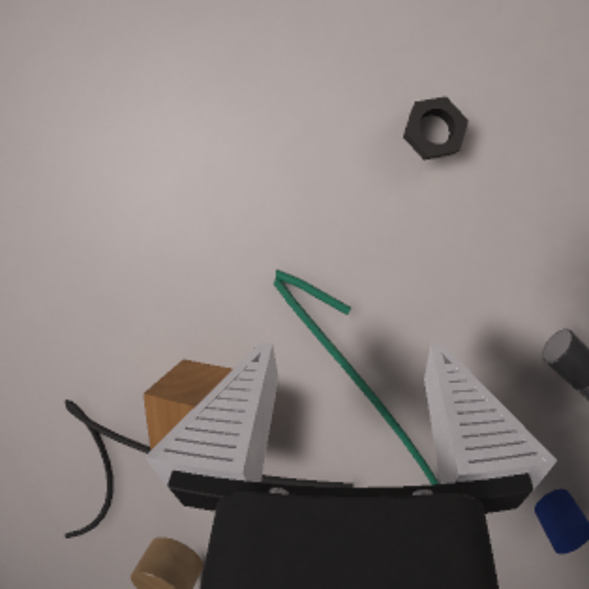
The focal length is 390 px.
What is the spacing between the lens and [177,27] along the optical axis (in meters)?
0.170

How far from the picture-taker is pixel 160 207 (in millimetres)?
193

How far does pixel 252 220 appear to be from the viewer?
18.5 centimetres

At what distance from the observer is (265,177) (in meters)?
0.179

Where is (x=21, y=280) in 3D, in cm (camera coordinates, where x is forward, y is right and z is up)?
(22.4, -19.2, 0.3)

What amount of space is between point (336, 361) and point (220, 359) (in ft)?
0.206

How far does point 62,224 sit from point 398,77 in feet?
0.685

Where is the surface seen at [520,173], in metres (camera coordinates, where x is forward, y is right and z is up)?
(0.156, 0.108, 0.057)

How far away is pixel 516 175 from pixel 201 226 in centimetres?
15.9

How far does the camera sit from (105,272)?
208mm

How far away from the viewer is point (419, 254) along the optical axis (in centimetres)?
17.4

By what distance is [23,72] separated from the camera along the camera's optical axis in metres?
0.193

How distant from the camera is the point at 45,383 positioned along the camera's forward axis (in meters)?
0.239

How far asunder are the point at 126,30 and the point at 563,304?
0.291 metres
